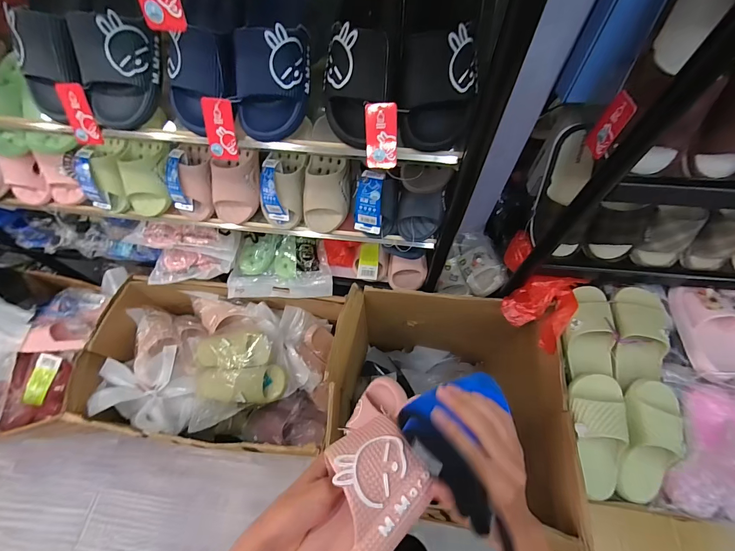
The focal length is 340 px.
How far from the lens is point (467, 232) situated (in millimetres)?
1073

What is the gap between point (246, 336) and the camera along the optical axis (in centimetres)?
100.2

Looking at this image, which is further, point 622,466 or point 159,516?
point 159,516

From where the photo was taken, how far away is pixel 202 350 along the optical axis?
3.499 feet

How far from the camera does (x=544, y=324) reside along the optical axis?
0.79 meters

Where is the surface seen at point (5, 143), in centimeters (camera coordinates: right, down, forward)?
(-81.9, -29.9, 77.0)

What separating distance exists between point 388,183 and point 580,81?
370mm

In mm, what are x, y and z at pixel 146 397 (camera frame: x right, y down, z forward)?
(-630, 348, 968)

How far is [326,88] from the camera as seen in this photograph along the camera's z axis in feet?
1.70

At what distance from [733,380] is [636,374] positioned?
16.7 centimetres

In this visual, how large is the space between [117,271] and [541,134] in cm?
133.0

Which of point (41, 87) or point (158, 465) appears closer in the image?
point (41, 87)

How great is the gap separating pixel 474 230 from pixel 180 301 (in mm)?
1009

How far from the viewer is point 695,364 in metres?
0.70

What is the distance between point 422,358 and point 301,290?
25.75 inches

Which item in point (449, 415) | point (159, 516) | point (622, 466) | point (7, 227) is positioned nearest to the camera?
point (449, 415)

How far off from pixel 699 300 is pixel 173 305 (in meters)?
1.43

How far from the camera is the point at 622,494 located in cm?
65.5

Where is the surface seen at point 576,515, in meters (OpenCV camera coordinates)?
(0.386, 0.443, 0.628)

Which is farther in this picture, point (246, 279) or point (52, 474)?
point (52, 474)

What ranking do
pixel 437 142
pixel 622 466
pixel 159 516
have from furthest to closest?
pixel 159 516
pixel 622 466
pixel 437 142

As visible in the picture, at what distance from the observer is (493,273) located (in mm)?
931

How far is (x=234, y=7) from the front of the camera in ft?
1.74
